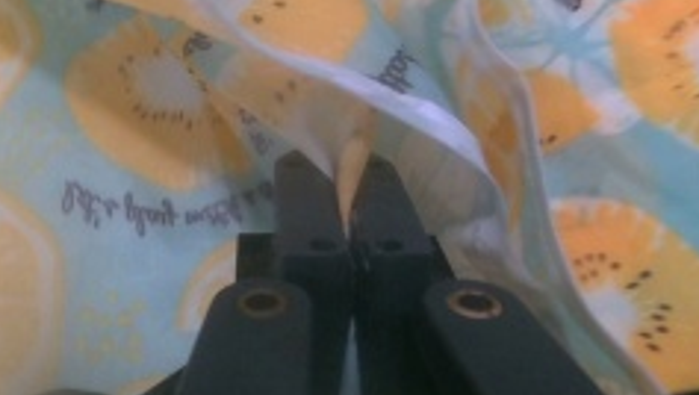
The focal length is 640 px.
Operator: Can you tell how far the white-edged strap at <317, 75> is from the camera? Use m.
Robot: That's 0.100 meters.
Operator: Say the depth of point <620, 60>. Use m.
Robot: Roughly 0.145 meters from the viewpoint.
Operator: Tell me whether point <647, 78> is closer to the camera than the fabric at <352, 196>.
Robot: no
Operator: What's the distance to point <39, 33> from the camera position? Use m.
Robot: The depth is 0.111 meters.
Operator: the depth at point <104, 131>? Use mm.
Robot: The depth is 109 millimeters.
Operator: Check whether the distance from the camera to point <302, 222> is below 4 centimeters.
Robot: no
